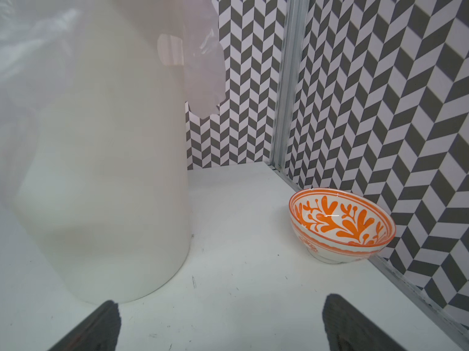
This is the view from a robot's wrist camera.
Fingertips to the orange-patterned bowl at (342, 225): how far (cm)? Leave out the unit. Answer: 27.7
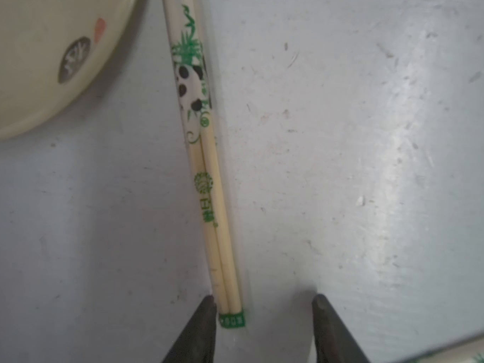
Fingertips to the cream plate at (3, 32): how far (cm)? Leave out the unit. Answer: 14.1
